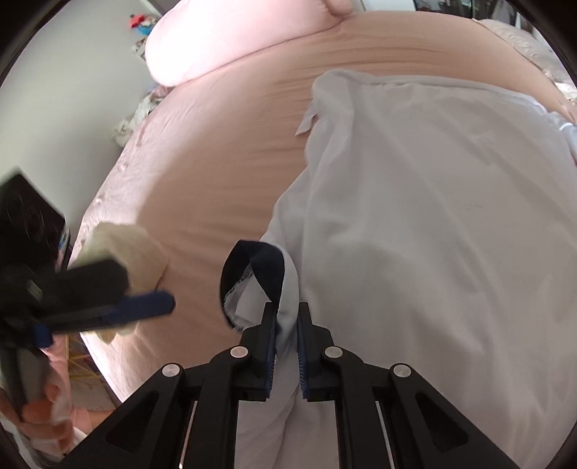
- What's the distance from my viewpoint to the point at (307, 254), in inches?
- 5.4 inches.
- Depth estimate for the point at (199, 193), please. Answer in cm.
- 27.0 centimetres.
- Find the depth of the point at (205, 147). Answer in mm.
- 319 millimetres.
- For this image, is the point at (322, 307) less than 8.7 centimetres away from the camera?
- Nope.
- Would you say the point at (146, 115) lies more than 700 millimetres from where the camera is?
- Yep.
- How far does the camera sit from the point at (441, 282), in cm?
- 11.0 centimetres.
